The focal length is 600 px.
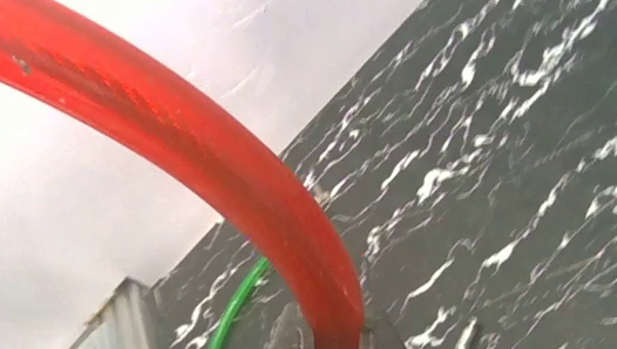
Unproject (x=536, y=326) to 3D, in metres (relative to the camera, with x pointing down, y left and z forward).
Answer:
(0.112, -0.170, 0.423)

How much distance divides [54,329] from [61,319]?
0.065ft

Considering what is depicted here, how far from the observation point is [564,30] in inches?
23.10

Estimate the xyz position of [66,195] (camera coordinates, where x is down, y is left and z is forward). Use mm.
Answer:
(30, 312, 798)

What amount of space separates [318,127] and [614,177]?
0.406 m

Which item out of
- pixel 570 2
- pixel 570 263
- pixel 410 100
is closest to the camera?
pixel 570 263

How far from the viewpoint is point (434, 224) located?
0.550 m

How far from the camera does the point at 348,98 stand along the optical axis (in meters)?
0.775

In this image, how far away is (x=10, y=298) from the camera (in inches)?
32.63

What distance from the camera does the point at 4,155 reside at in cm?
75.2

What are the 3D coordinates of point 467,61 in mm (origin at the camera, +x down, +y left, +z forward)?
(-123, -176, 658)

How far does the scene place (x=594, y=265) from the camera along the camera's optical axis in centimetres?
42.1

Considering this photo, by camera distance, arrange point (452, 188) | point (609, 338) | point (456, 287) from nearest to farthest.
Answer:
point (609, 338) < point (456, 287) < point (452, 188)

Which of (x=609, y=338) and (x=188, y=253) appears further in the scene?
(x=188, y=253)

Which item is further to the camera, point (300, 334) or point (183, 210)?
point (183, 210)

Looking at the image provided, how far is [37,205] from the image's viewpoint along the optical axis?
2.590 ft

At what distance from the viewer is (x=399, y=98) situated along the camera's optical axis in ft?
2.307

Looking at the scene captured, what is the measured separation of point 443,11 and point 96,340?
651mm

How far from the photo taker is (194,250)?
0.815m

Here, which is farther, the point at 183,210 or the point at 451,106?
the point at 183,210

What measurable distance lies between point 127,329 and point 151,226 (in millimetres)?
147

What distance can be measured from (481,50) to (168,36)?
374 mm

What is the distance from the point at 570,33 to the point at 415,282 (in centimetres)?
28.8
